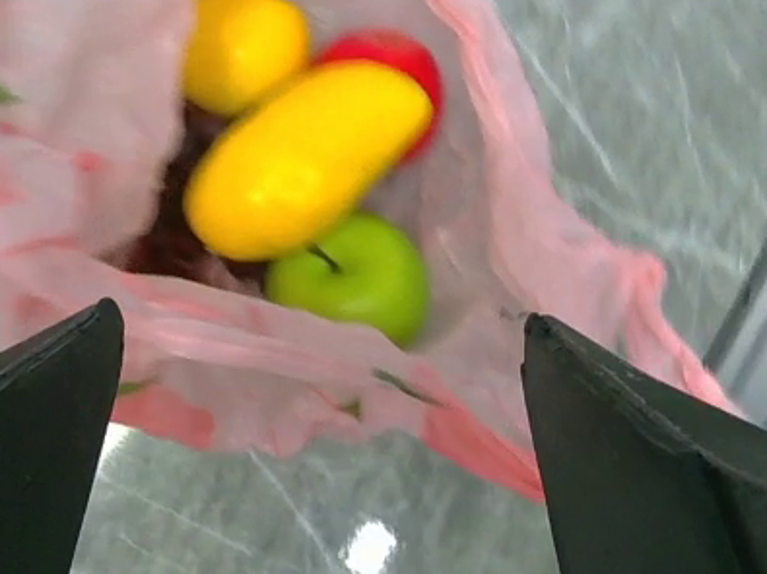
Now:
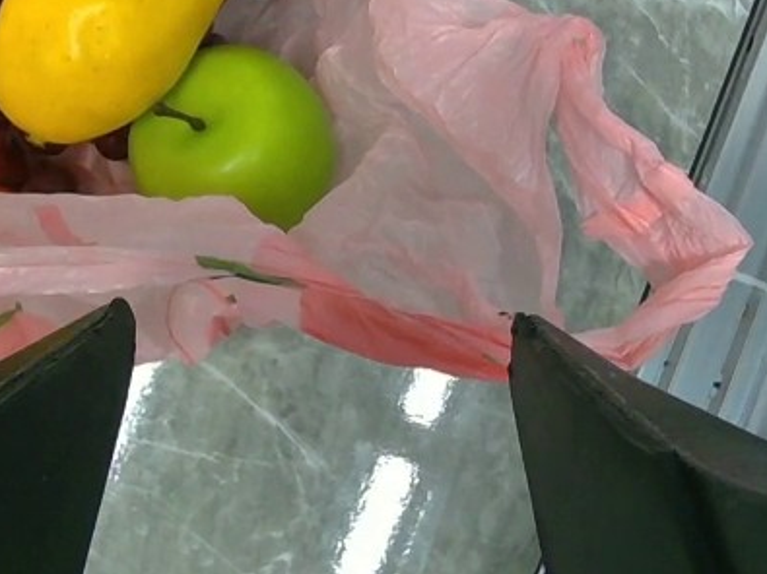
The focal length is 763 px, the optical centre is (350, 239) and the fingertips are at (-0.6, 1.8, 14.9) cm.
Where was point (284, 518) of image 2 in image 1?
out of view
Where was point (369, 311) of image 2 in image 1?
[481, 436]
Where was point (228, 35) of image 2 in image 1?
[366, 207]
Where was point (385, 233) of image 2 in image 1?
[485, 381]
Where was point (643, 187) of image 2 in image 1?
[685, 386]
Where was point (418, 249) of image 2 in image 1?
[508, 399]
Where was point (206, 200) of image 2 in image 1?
[357, 326]
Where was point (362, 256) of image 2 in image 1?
[470, 395]
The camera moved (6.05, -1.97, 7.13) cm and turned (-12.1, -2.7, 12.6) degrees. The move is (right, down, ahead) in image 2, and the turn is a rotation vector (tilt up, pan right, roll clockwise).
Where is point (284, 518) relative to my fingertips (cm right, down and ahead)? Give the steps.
Match in image 1: out of view, so can't triangulate
Estimated depth ≈ 36.6 cm
Right of the camera = (x - centre x) × depth / focal length = (284 - 350) × 36.6 / 763 = -3.2 cm
Down from the camera = (y - centre y) × depth / focal length = (518 - 239) × 36.6 / 763 = 13.4 cm
Offset = (right, down, depth) - fingertips = (-3.2, 13.4, 36.6) - (-0.6, 1.8, 14.9) = (-2.6, 11.6, 21.7) cm
Between the fingers? no
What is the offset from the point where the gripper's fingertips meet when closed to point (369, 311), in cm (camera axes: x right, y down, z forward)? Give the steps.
Match in image 1: (481, 436)
Lens distortion: small
Corrected for the turn = (481, 436) rotated by (12.1, 2.7, -12.6) degrees = (536, 237)
Parallax in x = 536 - 369 = 167 px
Pixels from centre = 536 - 350 = 186 px
Depth = (focal length × move right - pixels from centre × move ahead) / parallax = (763 × 6.05 - 186 × 7.13) / 167 = (4616.15 - 1326.18) / 167 = 3289.97 / 167 = 19.7 cm
Right of the camera = (x - centre x) × depth / focal length = (369 - 350) × 19.7 / 763 = 0.5 cm
Down from the camera = (y - centre y) × depth / focal length = (311 - 239) × 19.7 / 763 = 1.9 cm
Offset = (right, down, depth) - fingertips = (0.5, 1.9, 19.7) - (-0.6, 1.8, 14.9) = (1.1, 0.1, 4.8) cm
Between the fingers? no
